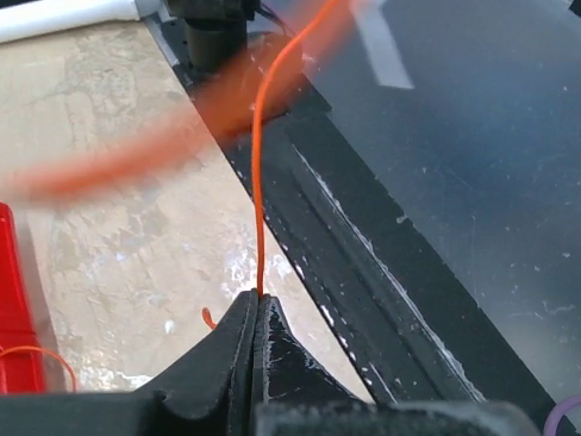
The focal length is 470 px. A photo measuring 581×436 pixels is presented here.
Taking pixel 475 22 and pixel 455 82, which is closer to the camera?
pixel 455 82

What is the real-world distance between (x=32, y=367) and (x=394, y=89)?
1.390 feet

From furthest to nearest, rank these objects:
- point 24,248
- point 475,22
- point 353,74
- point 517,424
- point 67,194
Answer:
point 475,22 → point 353,74 → point 67,194 → point 24,248 → point 517,424

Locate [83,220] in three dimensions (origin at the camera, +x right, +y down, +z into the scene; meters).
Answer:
(-0.179, 0.003, 0.397)

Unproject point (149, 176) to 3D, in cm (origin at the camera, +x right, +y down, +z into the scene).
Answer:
(-13.1, -3.8, 42.9)

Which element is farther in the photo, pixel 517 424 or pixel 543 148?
pixel 543 148

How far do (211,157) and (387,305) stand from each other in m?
0.21

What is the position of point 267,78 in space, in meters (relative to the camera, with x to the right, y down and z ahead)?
(-0.025, -0.150, 0.502)

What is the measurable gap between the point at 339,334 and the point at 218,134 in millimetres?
233

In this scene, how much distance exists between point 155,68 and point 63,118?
115 millimetres

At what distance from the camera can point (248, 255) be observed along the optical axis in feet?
1.27

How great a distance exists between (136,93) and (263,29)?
0.17m

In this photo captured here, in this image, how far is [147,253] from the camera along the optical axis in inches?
15.07

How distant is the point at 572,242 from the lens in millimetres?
402

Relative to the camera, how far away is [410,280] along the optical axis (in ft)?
1.22

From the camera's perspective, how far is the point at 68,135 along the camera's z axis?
45.3 cm

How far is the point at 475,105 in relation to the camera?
499 mm

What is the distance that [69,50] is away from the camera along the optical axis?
529 mm

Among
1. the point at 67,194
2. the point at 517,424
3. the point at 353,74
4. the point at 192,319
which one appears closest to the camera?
the point at 517,424

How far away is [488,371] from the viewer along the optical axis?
0.33 m

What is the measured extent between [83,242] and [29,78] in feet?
0.77

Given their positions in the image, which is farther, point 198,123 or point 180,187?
point 198,123

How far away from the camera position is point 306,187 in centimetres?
42.5
